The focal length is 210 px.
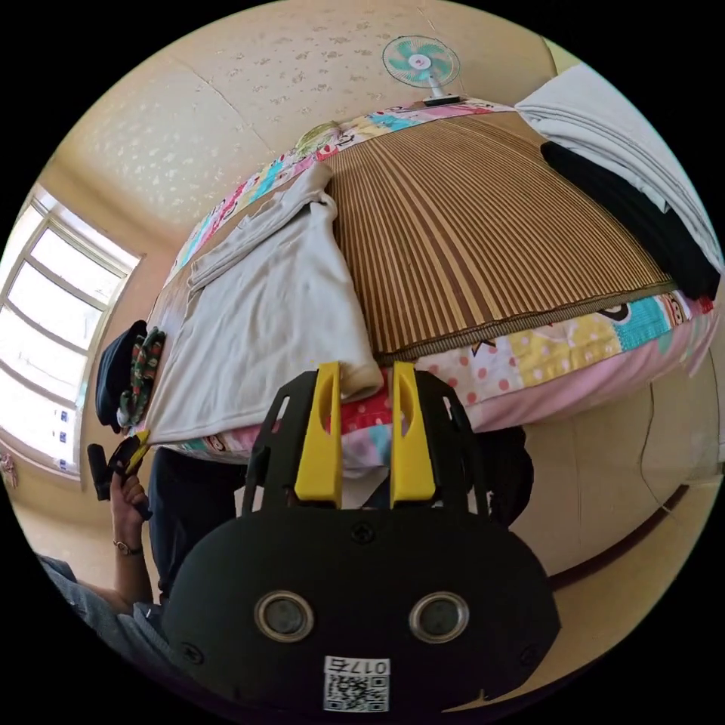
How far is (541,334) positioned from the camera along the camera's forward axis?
12.1cm

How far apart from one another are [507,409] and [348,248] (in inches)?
9.32

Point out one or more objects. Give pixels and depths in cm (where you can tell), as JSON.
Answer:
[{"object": "white long sleeve shirt", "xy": [264, 303]}, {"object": "fan", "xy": [420, 63]}, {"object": "bamboo mat", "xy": [483, 227], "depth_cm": 16.9}]

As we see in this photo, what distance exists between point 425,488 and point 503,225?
24.6cm

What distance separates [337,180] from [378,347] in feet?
1.401

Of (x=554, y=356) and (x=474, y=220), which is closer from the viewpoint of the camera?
(x=554, y=356)

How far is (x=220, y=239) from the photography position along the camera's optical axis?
1.881ft

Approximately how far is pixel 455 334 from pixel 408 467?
11.5 cm

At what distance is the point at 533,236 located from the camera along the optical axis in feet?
0.474

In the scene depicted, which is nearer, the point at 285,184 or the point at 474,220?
the point at 474,220

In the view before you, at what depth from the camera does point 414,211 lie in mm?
213

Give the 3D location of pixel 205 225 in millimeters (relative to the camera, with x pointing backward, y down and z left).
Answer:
(-983, -952, 1046)

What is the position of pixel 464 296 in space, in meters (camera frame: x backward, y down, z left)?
(-0.156, -0.059, -0.082)

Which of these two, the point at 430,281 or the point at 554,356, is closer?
the point at 554,356

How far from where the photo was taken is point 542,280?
131 millimetres

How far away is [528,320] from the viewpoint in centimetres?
12.9

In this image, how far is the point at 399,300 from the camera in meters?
0.179

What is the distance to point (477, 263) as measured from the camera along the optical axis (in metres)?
0.160
